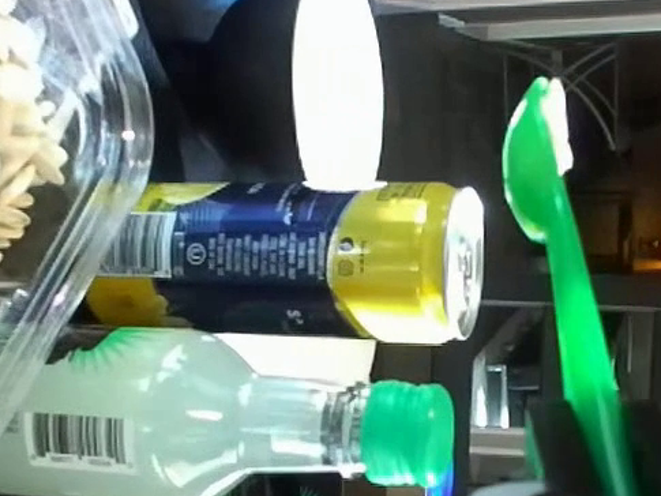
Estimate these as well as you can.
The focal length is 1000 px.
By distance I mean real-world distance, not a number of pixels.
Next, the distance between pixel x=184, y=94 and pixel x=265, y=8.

Approx. 0.058 meters.

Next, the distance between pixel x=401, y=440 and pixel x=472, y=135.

Approx. 4.390 meters.

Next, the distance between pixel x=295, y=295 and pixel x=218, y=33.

Approx. 0.149 meters.

